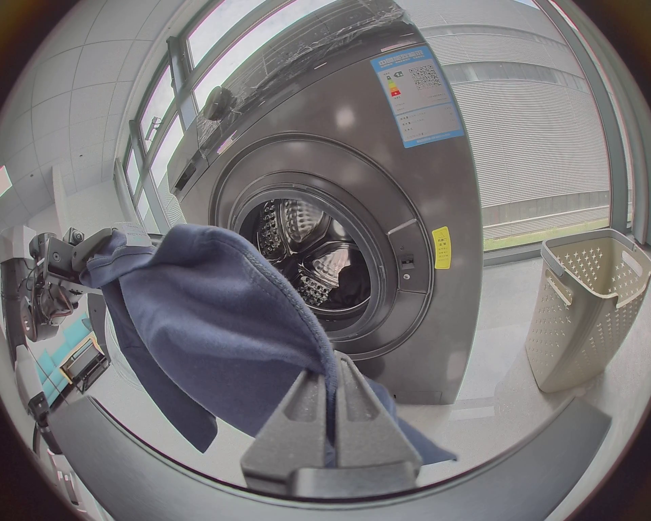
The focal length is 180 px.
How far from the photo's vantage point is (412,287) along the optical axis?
0.760ft

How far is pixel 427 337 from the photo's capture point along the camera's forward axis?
254 millimetres

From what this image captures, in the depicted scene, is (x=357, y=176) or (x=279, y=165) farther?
(x=279, y=165)

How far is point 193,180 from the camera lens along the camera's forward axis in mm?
305

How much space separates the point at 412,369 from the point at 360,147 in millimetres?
403

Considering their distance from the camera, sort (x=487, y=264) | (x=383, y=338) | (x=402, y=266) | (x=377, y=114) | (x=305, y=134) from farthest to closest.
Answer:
(x=487, y=264) → (x=383, y=338) → (x=402, y=266) → (x=305, y=134) → (x=377, y=114)

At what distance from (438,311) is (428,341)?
70 mm

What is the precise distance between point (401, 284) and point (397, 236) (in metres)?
0.072

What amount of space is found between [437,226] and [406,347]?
8.79 inches

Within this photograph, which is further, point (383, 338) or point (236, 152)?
point (383, 338)

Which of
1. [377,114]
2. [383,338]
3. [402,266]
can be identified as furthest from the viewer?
[383,338]

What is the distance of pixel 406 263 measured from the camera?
0.221 meters

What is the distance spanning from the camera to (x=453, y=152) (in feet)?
0.452

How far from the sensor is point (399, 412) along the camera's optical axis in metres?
0.376

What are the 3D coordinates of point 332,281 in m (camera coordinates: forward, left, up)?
(0.646, -0.023, -0.079)

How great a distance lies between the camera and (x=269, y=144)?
214mm

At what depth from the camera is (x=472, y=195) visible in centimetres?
14.9

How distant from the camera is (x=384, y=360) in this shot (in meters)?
0.321

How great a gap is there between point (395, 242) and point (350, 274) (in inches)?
9.83

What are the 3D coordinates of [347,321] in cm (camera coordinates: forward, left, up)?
(36.3, -4.4, -13.2)

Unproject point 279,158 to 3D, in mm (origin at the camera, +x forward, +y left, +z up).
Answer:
(224, 66, 143)

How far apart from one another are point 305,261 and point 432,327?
20.33 inches

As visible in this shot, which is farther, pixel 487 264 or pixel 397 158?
pixel 487 264
